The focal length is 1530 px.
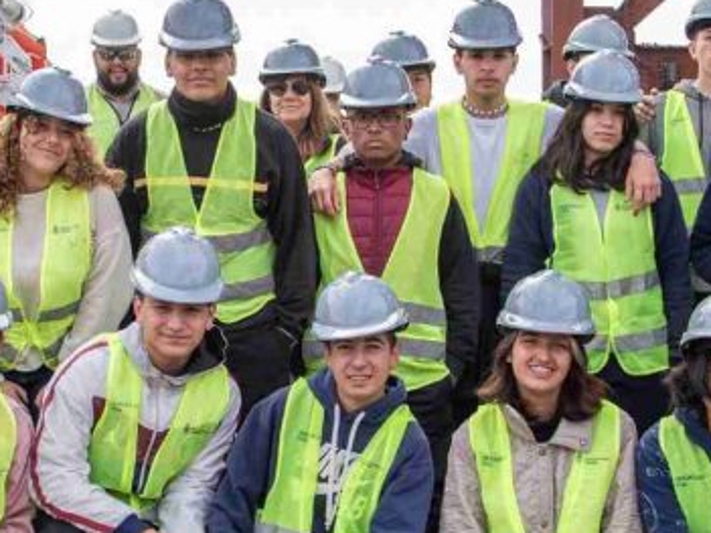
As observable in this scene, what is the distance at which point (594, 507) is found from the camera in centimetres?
432

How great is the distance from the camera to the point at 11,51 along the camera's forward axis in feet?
75.6

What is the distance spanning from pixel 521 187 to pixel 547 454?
1.14 meters

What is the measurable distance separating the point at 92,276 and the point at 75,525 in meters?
0.96

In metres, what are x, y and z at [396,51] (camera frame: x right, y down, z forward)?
(0.18, -0.98, 7.02)

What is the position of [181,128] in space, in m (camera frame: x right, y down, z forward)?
(-0.60, -0.47, 5.26)

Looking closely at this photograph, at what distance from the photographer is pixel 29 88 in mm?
4922

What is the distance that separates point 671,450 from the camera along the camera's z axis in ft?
14.2

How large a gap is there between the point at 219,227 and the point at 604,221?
4.26 feet

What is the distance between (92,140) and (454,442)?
161 cm

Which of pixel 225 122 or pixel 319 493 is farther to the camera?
pixel 225 122

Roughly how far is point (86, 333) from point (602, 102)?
6.10 feet

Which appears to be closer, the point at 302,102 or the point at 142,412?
the point at 142,412

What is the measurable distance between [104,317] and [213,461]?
27.7 inches

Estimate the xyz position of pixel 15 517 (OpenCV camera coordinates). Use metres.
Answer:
(-1.00, 0.74, 4.43)

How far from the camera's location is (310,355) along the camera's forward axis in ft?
17.6

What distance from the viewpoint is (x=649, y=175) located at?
16.6 feet

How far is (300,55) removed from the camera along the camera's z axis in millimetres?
6679

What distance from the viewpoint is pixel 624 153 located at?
515 cm

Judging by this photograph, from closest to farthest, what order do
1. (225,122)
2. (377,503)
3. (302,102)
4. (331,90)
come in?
1. (377,503)
2. (225,122)
3. (302,102)
4. (331,90)

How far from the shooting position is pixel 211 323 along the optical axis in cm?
464

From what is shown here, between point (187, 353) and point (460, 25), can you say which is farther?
point (460, 25)

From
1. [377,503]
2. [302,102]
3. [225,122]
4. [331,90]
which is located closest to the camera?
[377,503]
